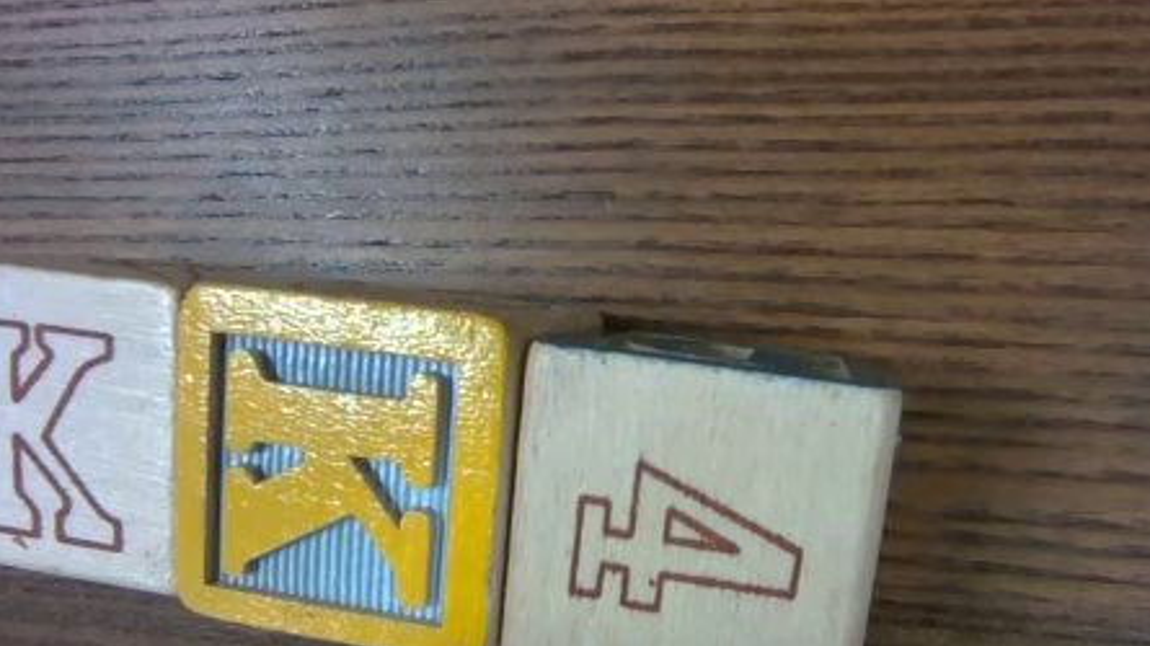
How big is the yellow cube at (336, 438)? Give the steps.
Physical size ~ 2.9 cm
Edge pixels: (319, 636), (348, 301)
Size in pixels = sqrt((348 - 319)**2 + (636 - 301)**2) = 336 px
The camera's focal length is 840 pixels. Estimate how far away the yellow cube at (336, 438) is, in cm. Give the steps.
Distance from the camera = focal length * physical size / size in pixels = 840 * 2.9 / 336 = 7.2 cm
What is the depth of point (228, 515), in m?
0.07
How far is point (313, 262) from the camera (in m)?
0.10
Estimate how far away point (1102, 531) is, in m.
0.09
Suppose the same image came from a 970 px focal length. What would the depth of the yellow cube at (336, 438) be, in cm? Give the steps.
Distance from the camera = focal length * physical size / size in pixels = 970 * 2.9 / 336 = 8.4 cm
